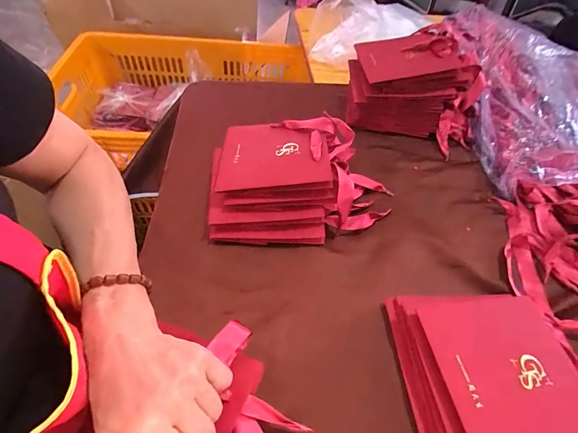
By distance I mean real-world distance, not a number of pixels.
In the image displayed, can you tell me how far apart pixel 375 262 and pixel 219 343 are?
0.210 meters

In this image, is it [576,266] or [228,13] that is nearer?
[576,266]

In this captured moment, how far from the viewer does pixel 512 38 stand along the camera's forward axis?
581mm

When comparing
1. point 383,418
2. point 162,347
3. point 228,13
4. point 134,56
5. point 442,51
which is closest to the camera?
point 162,347

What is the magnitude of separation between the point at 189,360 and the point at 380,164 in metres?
0.388

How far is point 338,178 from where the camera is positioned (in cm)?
40.5

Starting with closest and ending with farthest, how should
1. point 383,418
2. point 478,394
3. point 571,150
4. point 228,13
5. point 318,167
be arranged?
point 478,394 < point 383,418 < point 318,167 < point 571,150 < point 228,13

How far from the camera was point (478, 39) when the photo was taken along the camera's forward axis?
0.614 m

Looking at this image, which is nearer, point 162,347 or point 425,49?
point 162,347

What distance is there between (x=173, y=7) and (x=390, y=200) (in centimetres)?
137.0

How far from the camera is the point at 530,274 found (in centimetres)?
41.2

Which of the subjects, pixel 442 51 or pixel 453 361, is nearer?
pixel 453 361

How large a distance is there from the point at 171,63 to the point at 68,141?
0.871 m

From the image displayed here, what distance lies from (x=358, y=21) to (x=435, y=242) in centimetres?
65.2

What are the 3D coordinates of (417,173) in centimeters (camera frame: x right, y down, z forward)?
(20.1, -6.7, 51.1)

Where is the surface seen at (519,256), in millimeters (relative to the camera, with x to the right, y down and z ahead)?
(300, 53, 426)

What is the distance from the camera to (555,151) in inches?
17.57

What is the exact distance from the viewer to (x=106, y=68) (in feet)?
3.375

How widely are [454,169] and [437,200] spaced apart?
87 millimetres

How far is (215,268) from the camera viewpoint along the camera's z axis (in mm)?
383

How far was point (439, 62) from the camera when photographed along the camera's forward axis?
512mm

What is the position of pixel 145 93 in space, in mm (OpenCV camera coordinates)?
(-454, -389, 1035)

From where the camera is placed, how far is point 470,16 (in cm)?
67.3
